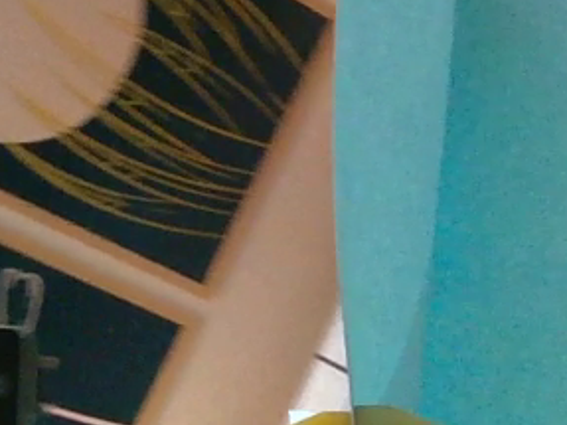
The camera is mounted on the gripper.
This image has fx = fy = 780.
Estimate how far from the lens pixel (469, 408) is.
Roughly 120 mm from the viewpoint.
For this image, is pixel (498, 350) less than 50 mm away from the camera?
no
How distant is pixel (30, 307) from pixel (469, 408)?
Estimated: 677 mm.
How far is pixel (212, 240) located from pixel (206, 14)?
~228 mm
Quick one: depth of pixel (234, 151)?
Around 793 mm.
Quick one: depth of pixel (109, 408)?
The depth is 757 mm.
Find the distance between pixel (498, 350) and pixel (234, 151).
roughly 681 mm
